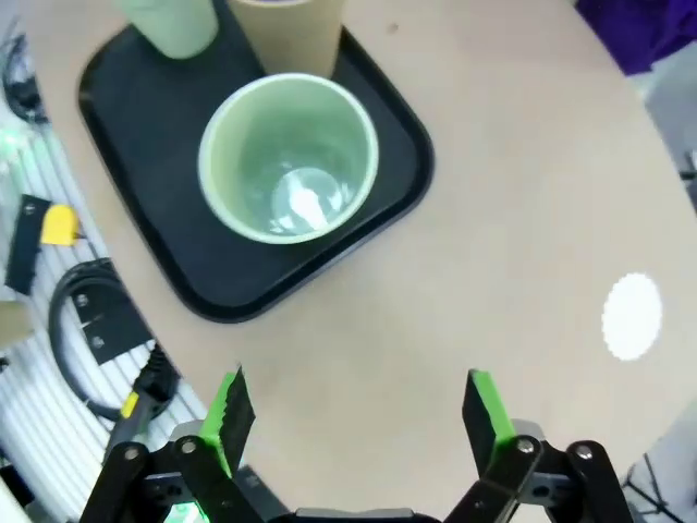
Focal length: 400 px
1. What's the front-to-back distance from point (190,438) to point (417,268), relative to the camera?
Around 25.5 cm deeper.
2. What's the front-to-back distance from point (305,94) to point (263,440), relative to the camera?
Around 14.7 cm deeper.
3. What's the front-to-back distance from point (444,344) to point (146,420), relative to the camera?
Around 9.3 cm deeper.
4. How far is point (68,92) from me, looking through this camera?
About 32.3 cm.
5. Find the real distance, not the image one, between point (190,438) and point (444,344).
My estimate is 28.8 cm.
